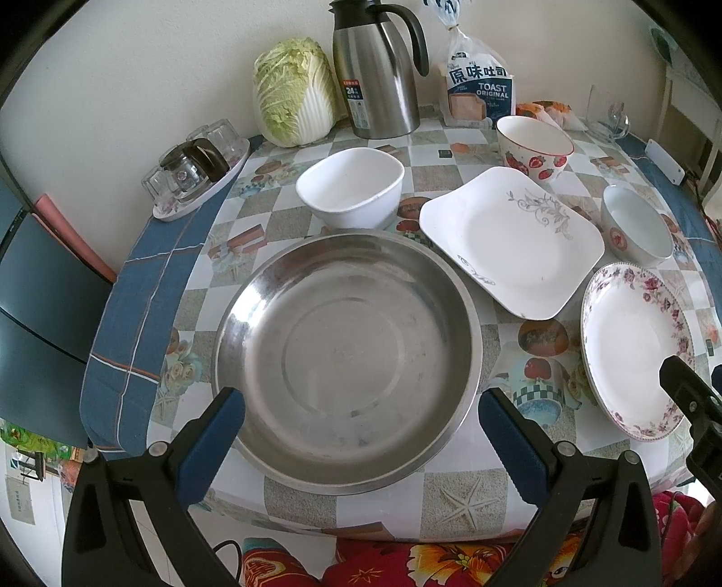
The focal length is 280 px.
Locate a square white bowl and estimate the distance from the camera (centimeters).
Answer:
(352,188), 33.3 centimeters

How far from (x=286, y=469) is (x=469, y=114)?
546 millimetres

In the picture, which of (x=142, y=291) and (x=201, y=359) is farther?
(x=142, y=291)

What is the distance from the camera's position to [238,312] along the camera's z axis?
26.0 cm

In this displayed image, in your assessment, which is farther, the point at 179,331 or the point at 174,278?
the point at 174,278

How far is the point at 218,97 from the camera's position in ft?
1.44

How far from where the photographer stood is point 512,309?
0.650 ft

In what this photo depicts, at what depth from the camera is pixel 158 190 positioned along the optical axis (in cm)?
44.6

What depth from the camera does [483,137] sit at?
36.3cm

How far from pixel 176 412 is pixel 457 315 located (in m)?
0.31

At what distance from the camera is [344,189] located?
332 mm

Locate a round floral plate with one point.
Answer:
(636, 348)

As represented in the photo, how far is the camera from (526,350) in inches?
8.19

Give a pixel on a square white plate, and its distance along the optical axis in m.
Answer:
(515,244), 0.253 m

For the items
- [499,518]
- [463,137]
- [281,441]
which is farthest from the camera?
[463,137]

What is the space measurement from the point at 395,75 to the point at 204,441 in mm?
491

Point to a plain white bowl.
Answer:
(639, 226)

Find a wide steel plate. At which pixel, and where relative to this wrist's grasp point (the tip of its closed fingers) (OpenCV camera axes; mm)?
(348,357), offset (-10, 7, 112)

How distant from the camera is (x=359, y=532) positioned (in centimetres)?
16.9

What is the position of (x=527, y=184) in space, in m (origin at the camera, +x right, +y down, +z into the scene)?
(0.202, -0.151, 0.264)

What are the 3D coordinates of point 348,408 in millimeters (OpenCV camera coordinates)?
(-9, 82, 221)

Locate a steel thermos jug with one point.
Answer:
[377,68]

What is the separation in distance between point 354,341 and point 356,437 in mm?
86
